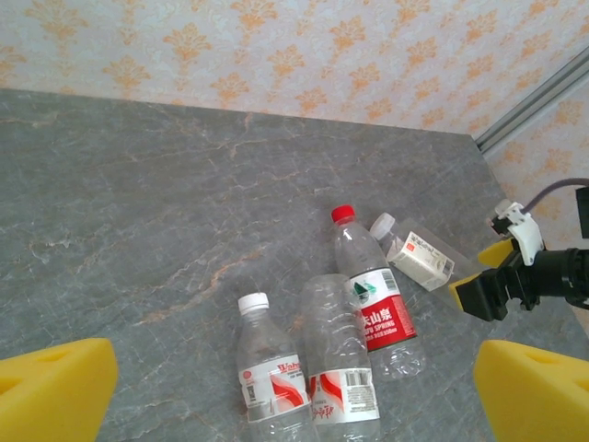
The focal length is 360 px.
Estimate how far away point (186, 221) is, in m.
0.451
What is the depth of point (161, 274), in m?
0.407
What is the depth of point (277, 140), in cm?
58.2
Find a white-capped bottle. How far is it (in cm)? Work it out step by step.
Pixel: (269, 366)
Endpoints: (239, 378), (299, 364)
Size in the image = √((299 - 239)² + (378 - 364)²) = 62 px
True size ≈ 5.9 cm
Depth = focal length × true size / size in the image = 360 × 5.9 / 62 = 34.3 cm
